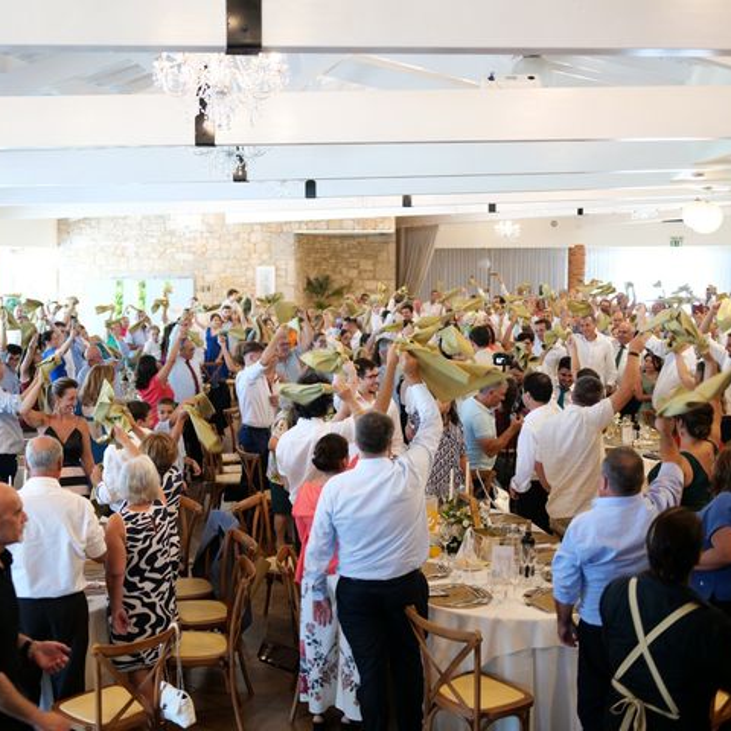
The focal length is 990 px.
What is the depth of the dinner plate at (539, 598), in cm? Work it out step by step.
Endpoints: (523, 598), (554, 598)
True size ≈ 13.5 cm
Apparent size = 554 - 523 = 31 px
Depth = focal length · true size / apparent size = 990 · 13.5 / 31 = 431.1 cm
